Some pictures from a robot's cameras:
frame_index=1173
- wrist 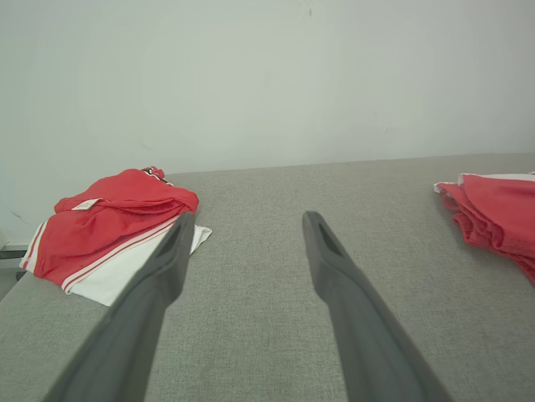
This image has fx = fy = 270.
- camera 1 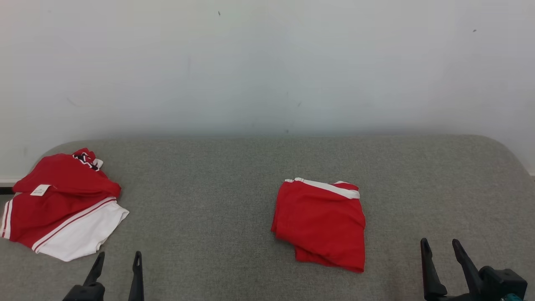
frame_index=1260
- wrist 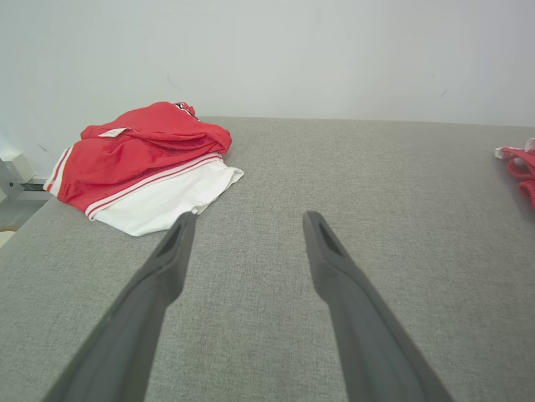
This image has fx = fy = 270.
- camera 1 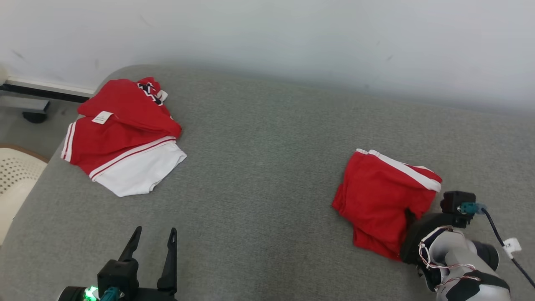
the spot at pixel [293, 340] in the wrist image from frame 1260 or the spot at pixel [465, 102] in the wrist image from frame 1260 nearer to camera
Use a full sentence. Of the spot at pixel [293, 340] in the wrist image from frame 1260 and the spot at pixel [465, 102] in the wrist image from frame 1260, the lower depth value goes to the spot at pixel [293, 340] in the wrist image from frame 1260.
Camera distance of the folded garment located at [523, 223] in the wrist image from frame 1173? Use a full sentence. Judging by eye, the folded garment located at [523, 223] in the wrist image from frame 1173 is 26.3 centimeters from the camera.
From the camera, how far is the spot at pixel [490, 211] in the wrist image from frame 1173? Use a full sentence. The spot at pixel [490, 211] in the wrist image from frame 1173 lies at roughly 28.1 centimeters from the camera.
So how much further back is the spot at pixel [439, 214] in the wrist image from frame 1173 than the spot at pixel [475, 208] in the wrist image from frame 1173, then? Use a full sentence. The camera's distance to the spot at pixel [439, 214] in the wrist image from frame 1173 is greater than its distance to the spot at pixel [475, 208] in the wrist image from frame 1173 by 4.5 centimeters.
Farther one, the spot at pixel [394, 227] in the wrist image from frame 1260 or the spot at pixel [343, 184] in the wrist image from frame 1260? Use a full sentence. Measured from the camera, the farther of the spot at pixel [394, 227] in the wrist image from frame 1260 and the spot at pixel [343, 184] in the wrist image from frame 1260 is the spot at pixel [343, 184] in the wrist image from frame 1260.
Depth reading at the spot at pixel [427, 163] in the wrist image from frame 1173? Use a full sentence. The distance from the camera to the spot at pixel [427, 163] in the wrist image from frame 1173 comes out to 47.3 centimeters.
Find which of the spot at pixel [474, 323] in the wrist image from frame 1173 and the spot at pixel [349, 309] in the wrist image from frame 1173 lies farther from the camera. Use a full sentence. Looking at the spot at pixel [474, 323] in the wrist image from frame 1173 and the spot at pixel [349, 309] in the wrist image from frame 1173, the one further back is the spot at pixel [474, 323] in the wrist image from frame 1173.
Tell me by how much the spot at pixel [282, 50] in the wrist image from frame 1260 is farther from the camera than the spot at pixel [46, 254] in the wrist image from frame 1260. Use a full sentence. The distance from the camera to the spot at pixel [282, 50] in the wrist image from frame 1260 exceeds that to the spot at pixel [46, 254] in the wrist image from frame 1260 by 30.6 centimeters.
